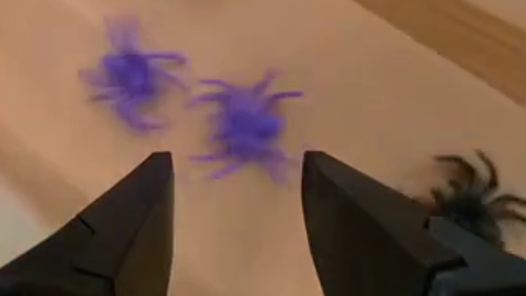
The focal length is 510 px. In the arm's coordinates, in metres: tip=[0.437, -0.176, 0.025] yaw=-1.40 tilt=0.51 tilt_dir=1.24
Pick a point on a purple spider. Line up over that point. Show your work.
Purple spider: at (246, 123)
Where the gripper would land: (279, 147)
Gap right in the picture ~ -0.009 m
Gap up in the picture ~ 0.006 m
Picture right, in the arm's axes = (cos(yaw), sin(yaw)) = (cos(-1.40), sin(-1.40)) = (0.170, -0.985)
Picture up, in the arm's axes = (-sin(yaw), cos(yaw)) = (0.985, 0.170)
Move = gap right * picture right + gap up * picture up = -0.009 * (0.170, -0.985) + 0.006 * (0.985, 0.170) = (0.004, 0.010) m
Target = tip + move = (0.437, -0.176) + (0.004, 0.010) = (0.441, -0.166) m
Distance to move = sqrt(0.004**2 + 0.010**2) = 0.011 m
Lined up before the move (within 0.02 m)? 0.011 < 0.02, so yes
